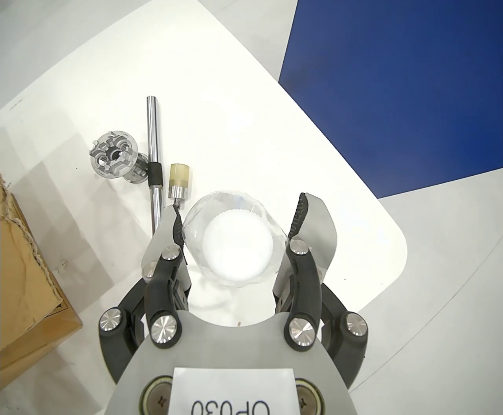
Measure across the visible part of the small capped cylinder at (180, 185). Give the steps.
True size ~ 2.5 cm
Opposite edges: (168, 185), (188, 186)
Apparent size = sqrt((188 - 168)**2 + (186 - 185)**2) = 20 px
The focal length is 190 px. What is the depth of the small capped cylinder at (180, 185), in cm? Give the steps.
Depth = focal length * true size / apparent size = 190 * 2.5 / 20 = 23.8 cm
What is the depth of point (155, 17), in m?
0.304
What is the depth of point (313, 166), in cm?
26.1
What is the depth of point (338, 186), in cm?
25.7
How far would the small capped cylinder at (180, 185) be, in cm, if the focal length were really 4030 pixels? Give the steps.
Depth = focal length * true size / apparent size = 4030 * 2.5 / 20 = 503.8 cm
